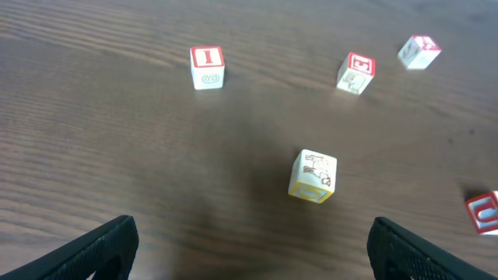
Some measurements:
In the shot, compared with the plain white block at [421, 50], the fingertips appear lower.
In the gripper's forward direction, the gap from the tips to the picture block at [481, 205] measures 10.6 cm.
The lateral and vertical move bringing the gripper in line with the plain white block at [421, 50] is 21.2 cm right and 3.6 cm up.
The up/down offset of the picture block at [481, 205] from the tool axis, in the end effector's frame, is 8.0 cm down.
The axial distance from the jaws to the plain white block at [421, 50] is 25.9 cm.
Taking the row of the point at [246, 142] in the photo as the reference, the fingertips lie below it.
